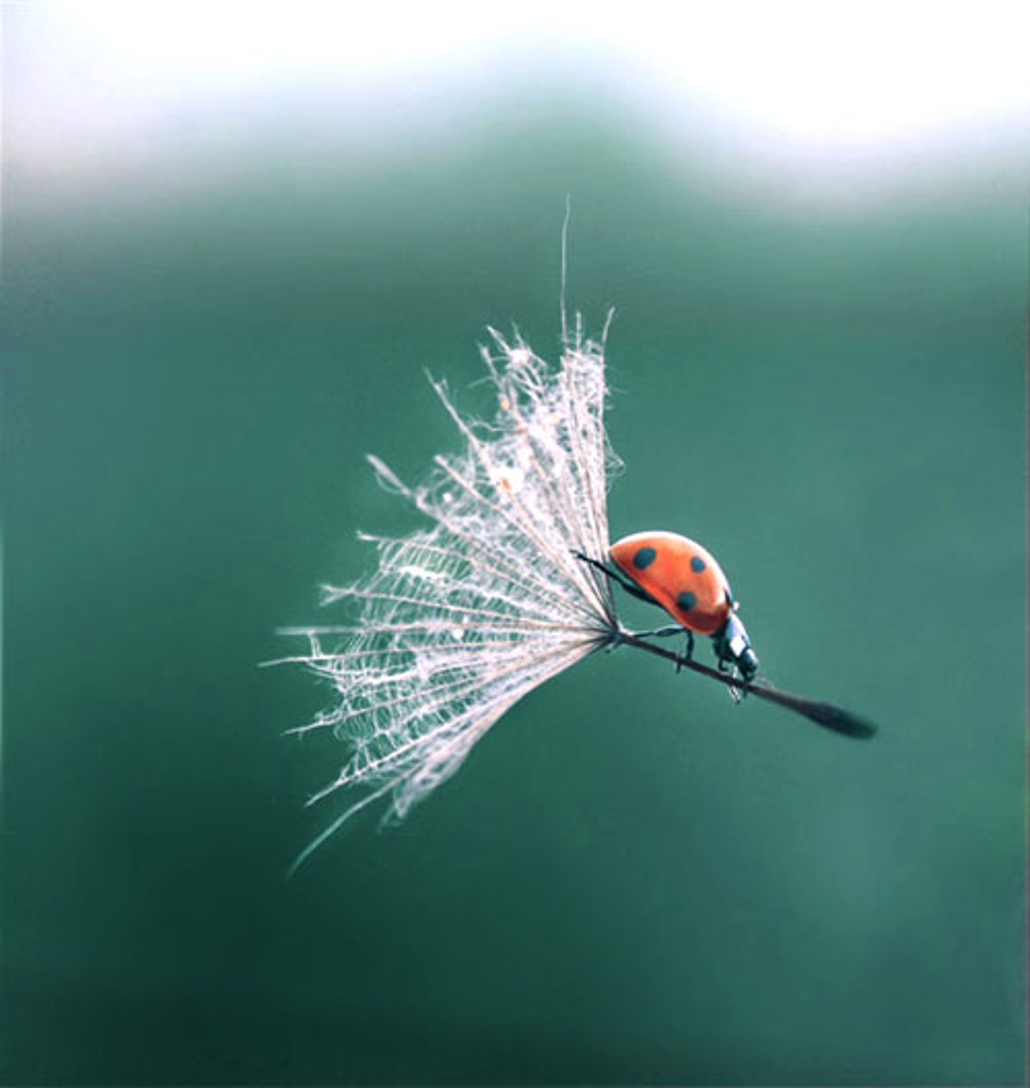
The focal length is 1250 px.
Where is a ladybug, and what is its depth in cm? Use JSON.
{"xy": [684, 594], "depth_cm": 4.8}
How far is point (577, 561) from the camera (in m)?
0.049
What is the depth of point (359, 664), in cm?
5.2
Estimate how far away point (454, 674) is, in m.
0.050
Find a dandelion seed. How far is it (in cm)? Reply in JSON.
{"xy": [507, 590], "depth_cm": 5.0}
